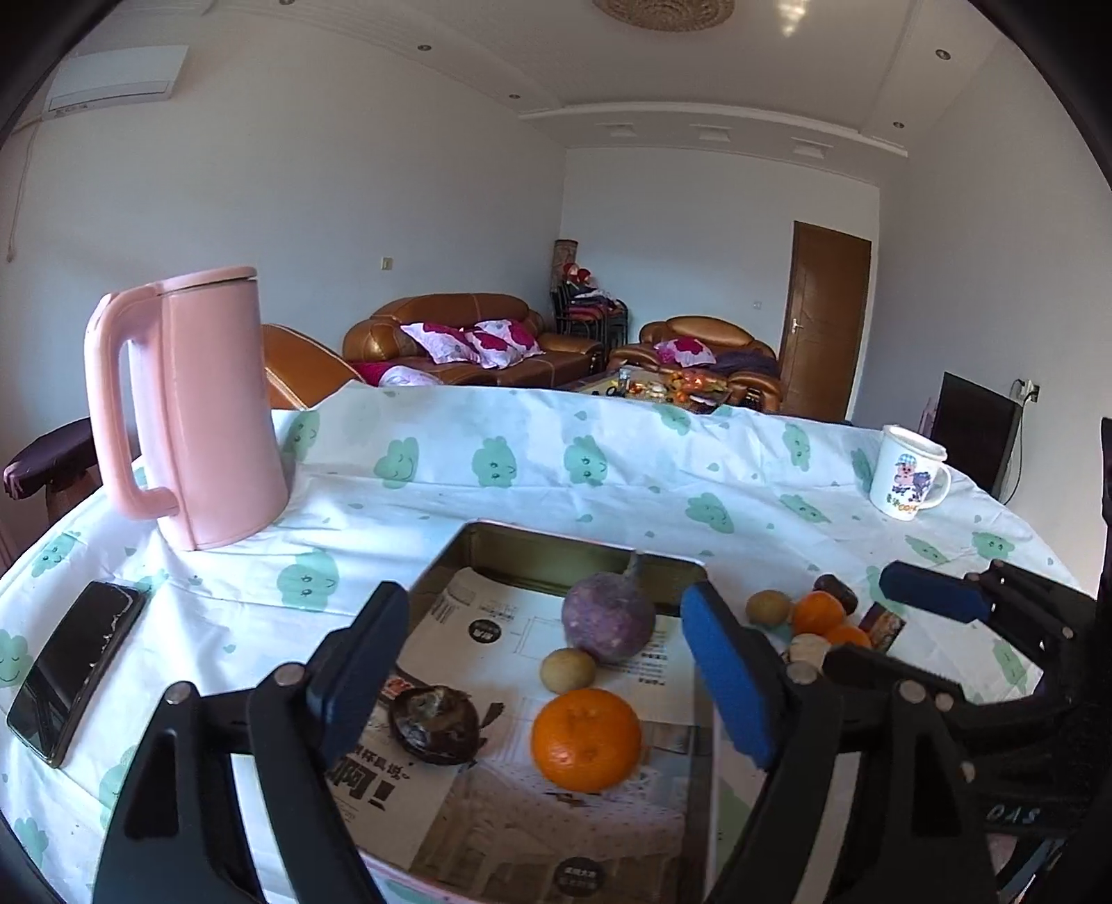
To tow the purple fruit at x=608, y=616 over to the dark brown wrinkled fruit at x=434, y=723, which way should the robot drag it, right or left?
left

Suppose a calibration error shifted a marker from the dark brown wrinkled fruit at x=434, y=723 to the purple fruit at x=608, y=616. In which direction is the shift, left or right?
right

